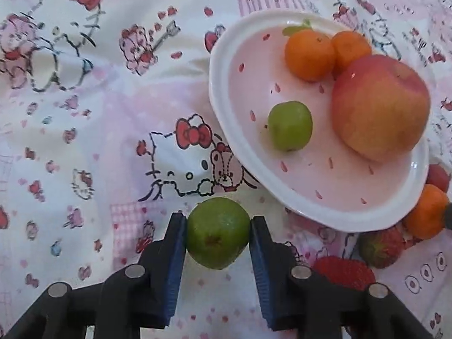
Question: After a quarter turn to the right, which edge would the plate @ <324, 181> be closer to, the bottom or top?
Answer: bottom

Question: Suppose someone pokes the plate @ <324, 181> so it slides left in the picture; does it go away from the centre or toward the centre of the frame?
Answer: toward the centre

